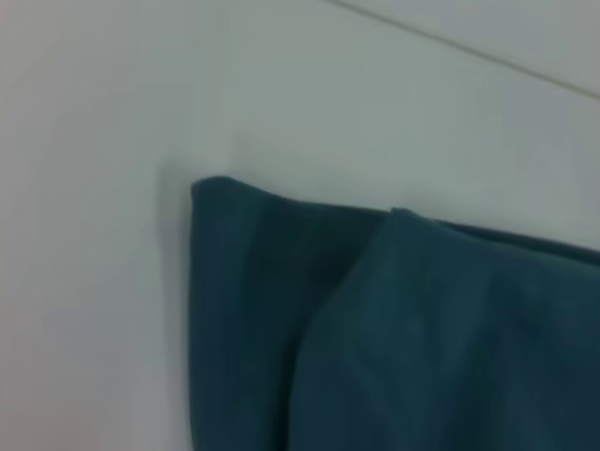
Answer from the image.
Operator: What's the depth to the spot seen at [459, 381] (cm)? Just the number.
Robot: 26.0
Operator: What is the Euclidean distance between the point at [136, 98] and the spot seen at [459, 381] (cm)? Just the number.
Robot: 13.0
Operator: Distance from the point at [583, 337] to the point at [257, 221] (cm)? Just the number.
Robot: 11.2
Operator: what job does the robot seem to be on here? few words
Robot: probably handling or folding fabric
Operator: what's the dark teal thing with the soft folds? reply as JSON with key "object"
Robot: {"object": "piece of cloth"}
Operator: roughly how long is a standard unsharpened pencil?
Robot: A standard unsharpened pencil is about 19 cm long.
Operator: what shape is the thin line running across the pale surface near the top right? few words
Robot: straight, slanted line
